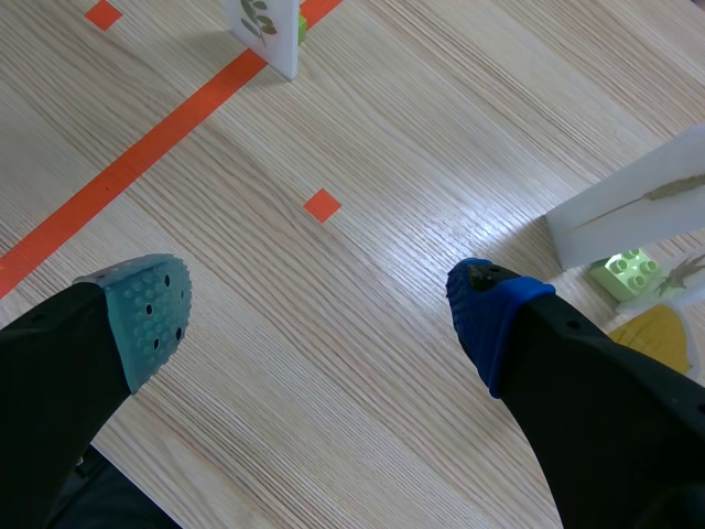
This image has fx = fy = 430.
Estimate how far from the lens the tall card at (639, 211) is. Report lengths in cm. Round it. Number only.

25

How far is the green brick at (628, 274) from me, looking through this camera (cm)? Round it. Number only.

31

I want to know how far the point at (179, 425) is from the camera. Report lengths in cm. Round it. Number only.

27

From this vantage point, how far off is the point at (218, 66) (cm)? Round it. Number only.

32

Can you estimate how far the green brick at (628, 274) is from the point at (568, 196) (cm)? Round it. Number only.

8

